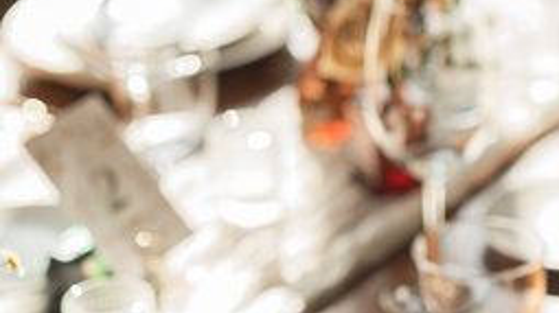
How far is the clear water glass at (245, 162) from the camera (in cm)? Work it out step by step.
Endpoints: (234, 110), (255, 229)
Actual size: about 10.9 cm
Size in pixels = sqrt((255 - 234)^2 + (229 - 110)^2) = 121 px
Focal length: about 1590 px
Distance = focal length * actual size / size in pixels = 1590 * 10.9 / 121 = 143.2 cm
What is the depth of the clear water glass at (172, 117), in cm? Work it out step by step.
Endpoints: (165, 50), (165, 170)
Actual size: about 11.7 cm
Size in pixels = 170 - 50 = 120 px
Distance = focal length * actual size / size in pixels = 1590 * 11.7 / 120 = 155.0 cm
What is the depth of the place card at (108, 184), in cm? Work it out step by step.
Endpoints: (62, 110), (164, 256)
Actual size: about 14.5 cm
Size in pixels = sqrt((164 - 62)^2 + (256 - 110)^2) = 178 px
Distance = focal length * actual size / size in pixels = 1590 * 14.5 / 178 = 129.5 cm
